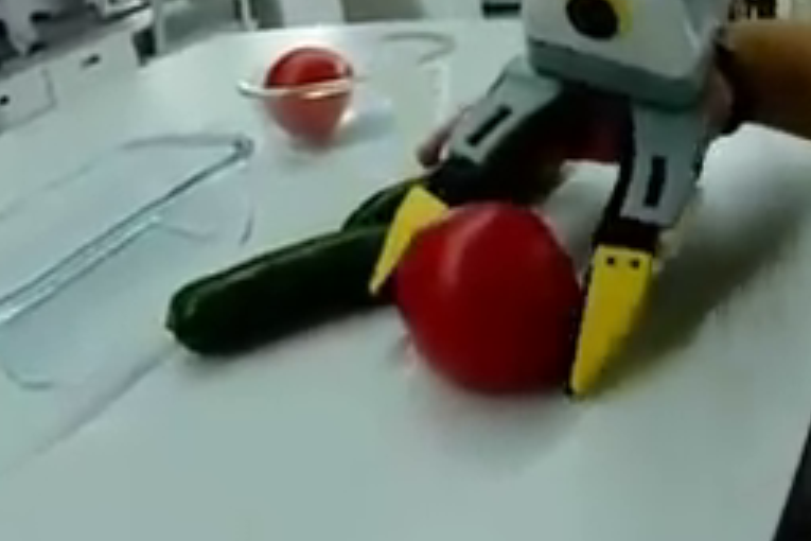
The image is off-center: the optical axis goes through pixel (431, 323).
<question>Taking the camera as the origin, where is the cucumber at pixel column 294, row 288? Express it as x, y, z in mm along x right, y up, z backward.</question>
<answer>(-61, 15, -294)</answer>
